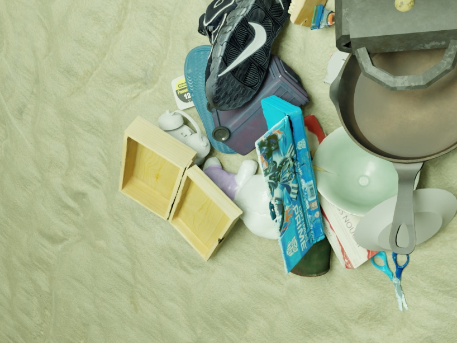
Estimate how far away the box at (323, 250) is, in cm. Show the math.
Edges: (280, 98), (314, 276)
Real size across the view ~ 28.6 cm
Size in the image = sqrt((314 - 280)**2 + (276 - 98)**2) = 181 px
Focal length ~ 510 px
Depth = focal length * real size / size in the image = 510 * 28.6 / 181 = 80.6 cm
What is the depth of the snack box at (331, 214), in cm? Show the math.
Edges: (304, 118), (367, 260)
Real size across the view ~ 27.3 cm
Size in the image = sqrt((367 - 304)**2 + (260 - 118)**2) = 155 px
Depth = focal length * real size / size in the image = 510 * 27.3 / 155 = 89.8 cm
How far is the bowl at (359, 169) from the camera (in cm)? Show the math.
Edges: (319, 143), (394, 196)
Real size across the view ~ 15.4 cm
Size in the image = sqrt((394 - 319)**2 + (196 - 143)**2) = 92 px
Depth = focal length * real size / size in the image = 510 * 15.4 / 92 = 85.4 cm
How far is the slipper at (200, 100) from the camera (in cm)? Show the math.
Edges: (196, 46), (222, 153)
Real size across the view ~ 20.3 cm
Size in the image = sqrt((222 - 196)**2 + (153 - 46)**2) = 110 px
Depth = focal length * real size / size in the image = 510 * 20.3 / 110 = 94.1 cm
